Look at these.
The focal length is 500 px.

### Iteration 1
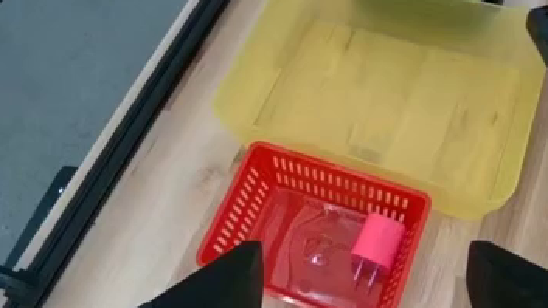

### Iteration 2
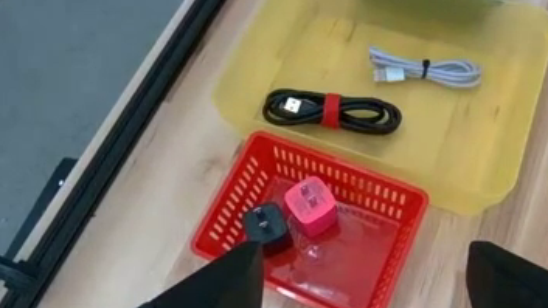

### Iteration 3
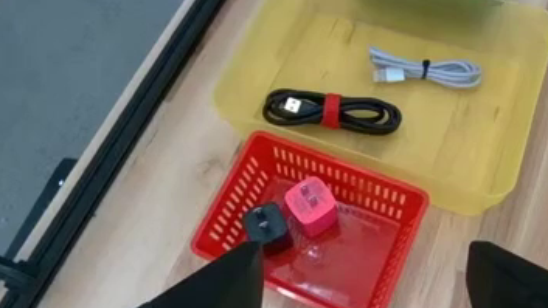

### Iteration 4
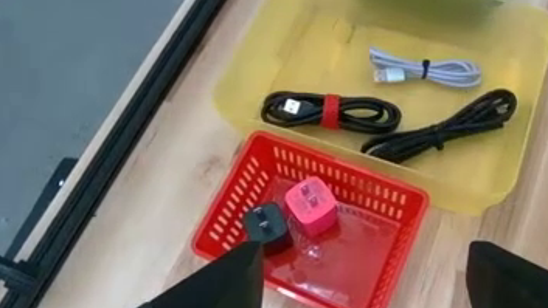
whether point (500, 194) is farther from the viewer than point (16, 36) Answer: no
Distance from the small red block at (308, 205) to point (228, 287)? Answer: 32.0 centimetres
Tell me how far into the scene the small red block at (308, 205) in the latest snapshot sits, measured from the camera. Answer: 40.0 centimetres
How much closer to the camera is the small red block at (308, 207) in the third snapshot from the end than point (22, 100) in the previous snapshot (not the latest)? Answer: 119.7 centimetres
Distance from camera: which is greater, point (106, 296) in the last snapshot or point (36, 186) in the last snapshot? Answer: point (36, 186) in the last snapshot
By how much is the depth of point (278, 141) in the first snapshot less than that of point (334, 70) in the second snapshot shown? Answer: 7.0 centimetres
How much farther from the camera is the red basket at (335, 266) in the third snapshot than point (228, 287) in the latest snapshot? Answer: 32.9 centimetres
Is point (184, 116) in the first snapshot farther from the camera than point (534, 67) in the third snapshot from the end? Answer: yes
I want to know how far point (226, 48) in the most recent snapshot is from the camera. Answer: 54.0 centimetres
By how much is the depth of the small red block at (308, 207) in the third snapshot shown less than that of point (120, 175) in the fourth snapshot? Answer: 8.9 centimetres
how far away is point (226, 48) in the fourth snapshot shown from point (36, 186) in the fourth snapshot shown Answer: 110.9 centimetres
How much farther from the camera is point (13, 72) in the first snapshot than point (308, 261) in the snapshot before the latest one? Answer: 125.6 centimetres
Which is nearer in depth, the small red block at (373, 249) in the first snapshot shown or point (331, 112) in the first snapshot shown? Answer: the small red block at (373, 249) in the first snapshot shown
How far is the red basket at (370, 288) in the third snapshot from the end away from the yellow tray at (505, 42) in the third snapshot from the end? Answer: 26.6 centimetres
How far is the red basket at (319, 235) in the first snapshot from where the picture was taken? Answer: 42.9 centimetres
